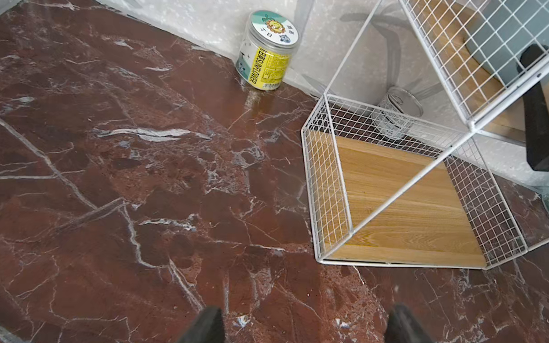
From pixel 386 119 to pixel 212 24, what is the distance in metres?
0.34

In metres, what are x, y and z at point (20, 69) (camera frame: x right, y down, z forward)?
(-0.289, -0.111, 0.371)

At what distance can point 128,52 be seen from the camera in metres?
0.44

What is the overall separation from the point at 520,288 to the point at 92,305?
59.4 centimetres

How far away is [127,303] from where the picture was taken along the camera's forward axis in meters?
0.29

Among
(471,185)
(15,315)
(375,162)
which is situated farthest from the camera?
(471,185)

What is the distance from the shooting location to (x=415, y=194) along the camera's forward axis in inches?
18.96

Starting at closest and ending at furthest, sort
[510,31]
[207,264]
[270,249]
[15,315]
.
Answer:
1. [510,31]
2. [15,315]
3. [207,264]
4. [270,249]

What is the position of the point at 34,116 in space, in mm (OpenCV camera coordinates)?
(-255, -57, 349)

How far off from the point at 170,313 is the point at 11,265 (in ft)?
0.44

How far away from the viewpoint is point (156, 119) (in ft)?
1.31

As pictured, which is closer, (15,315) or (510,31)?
(510,31)

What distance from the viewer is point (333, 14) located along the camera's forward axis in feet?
1.52

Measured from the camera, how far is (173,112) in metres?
0.41

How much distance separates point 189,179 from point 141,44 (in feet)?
0.73

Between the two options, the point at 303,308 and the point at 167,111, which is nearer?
the point at 303,308

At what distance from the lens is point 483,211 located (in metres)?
0.54

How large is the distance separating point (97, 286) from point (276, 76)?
34.0cm

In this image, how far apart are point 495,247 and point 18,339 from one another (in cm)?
63.0

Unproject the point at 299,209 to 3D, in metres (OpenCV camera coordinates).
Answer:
(0.036, 0.046, 0.406)

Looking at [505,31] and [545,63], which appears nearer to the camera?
[545,63]

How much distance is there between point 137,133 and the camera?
381 mm

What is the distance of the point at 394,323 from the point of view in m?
0.09
